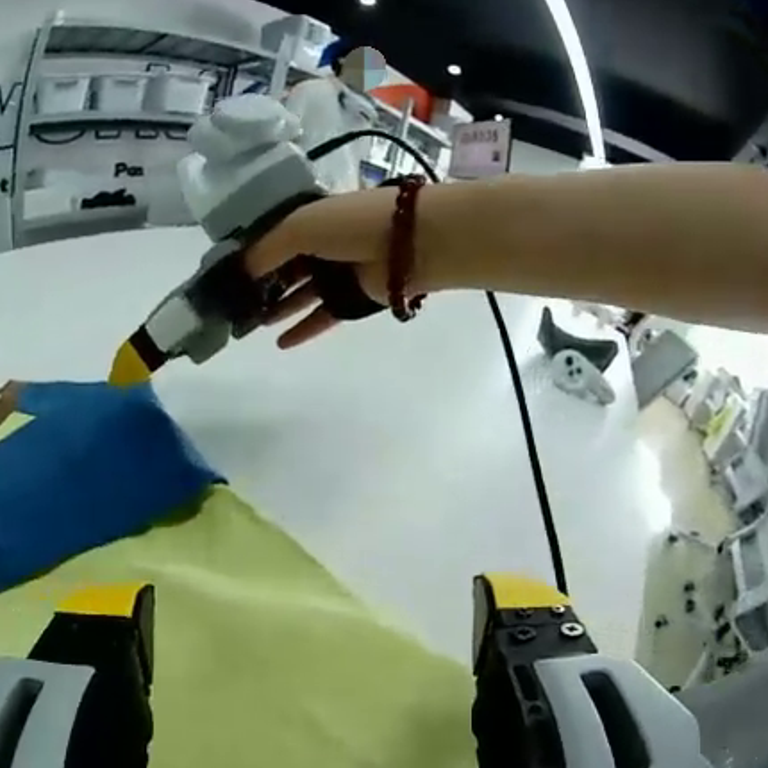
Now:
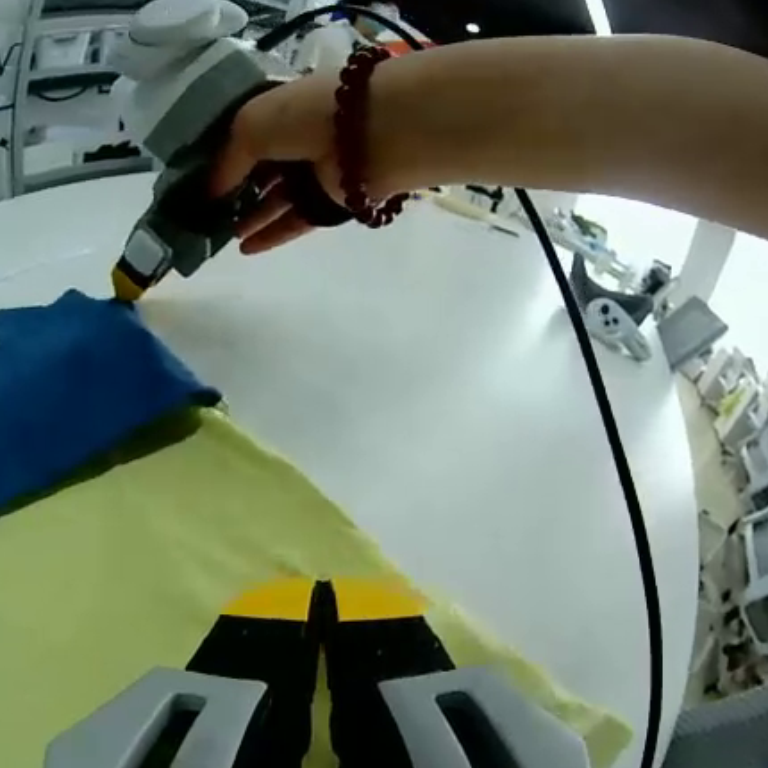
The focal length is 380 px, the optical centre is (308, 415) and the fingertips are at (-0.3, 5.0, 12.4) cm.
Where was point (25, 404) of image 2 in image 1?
[71, 476]
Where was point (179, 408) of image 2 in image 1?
[199, 487]
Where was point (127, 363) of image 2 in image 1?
[153, 445]
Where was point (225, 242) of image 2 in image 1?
[252, 328]
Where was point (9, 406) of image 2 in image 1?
[57, 477]
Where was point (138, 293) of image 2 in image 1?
[147, 372]
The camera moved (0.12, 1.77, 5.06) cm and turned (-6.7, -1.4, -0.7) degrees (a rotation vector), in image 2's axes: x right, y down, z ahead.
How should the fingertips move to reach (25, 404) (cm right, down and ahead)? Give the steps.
In image 1: (71, 476)
Lens distortion: too large to triangulate
Estimated depth ~ 14.8 cm
Right of the camera ~ -13.9 cm
Down from the camera ~ -0.5 cm
Offset = (right, down, depth) - fingertips = (-13.9, -0.5, 14.8) - (-0.3, 5.0, 12.4) = (-13.6, -5.5, 2.4) cm
Between the fingers? no
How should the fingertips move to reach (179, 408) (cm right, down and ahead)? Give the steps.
In image 1: (199, 487)
Lens distortion: small
Without the rotation = (199, 487) rotated by (6.7, 1.4, 0.7) degrees = (210, 440)
Disparity in y = 440 - 408 = 32 px
Pixels from centre = 440 - 415 = 25 px
Depth = (focal length * move down - pixels from centre * move ahead) / disparity = (380 * 1.77 - 25 * 5.06) / 32 = (672.6 - 126.5) / 32 = 546.1 / 32 = 17.1 cm
Right of the camera ~ -6.1 cm
Down from the camera ~ -0.3 cm
Offset = (right, down, depth) - fingertips = (-6.1, -0.3, 17.1) - (-0.3, 5.0, 12.4) = (-5.8, -5.3, 4.7) cm
Between the fingers? no
